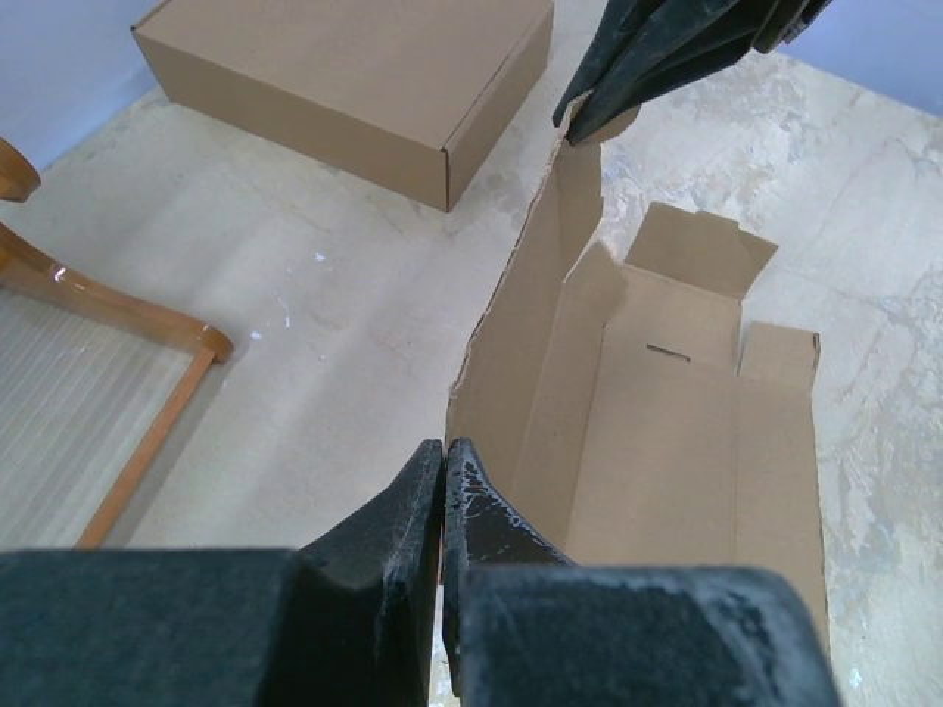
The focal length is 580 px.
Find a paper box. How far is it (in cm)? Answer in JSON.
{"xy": [401, 92], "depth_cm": 39.3}
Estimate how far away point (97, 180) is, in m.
0.428
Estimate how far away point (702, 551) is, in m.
0.314
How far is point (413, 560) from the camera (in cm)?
7.6
